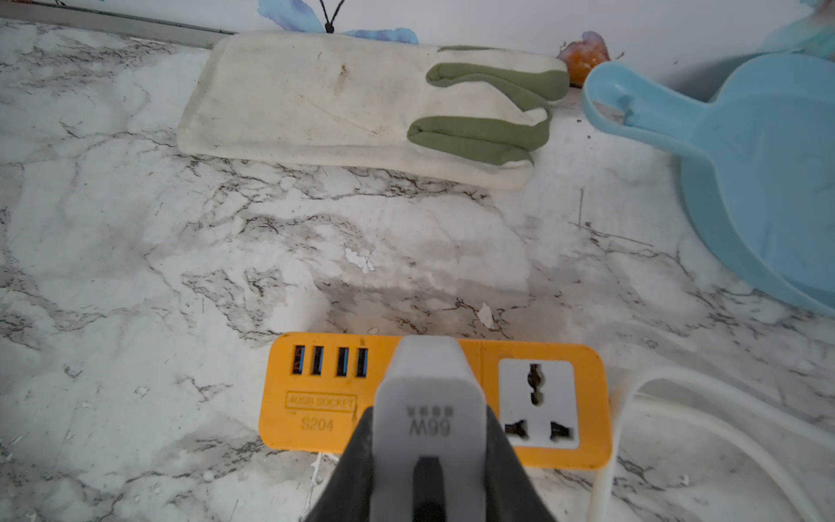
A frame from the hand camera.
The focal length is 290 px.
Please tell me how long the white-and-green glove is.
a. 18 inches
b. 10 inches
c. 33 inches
b
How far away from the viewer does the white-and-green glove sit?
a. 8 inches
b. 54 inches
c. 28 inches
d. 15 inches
a
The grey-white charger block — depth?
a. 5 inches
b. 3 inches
b
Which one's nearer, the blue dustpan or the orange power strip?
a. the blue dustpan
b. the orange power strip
b
